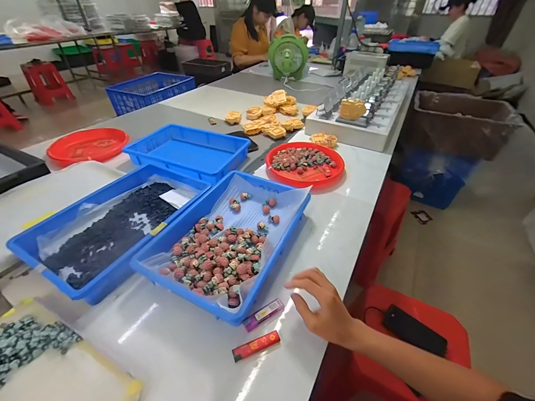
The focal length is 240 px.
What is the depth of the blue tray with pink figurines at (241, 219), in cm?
54.9
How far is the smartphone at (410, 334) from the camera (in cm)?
67.1
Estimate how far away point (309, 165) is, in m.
0.807
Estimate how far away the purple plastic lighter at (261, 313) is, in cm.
42.8
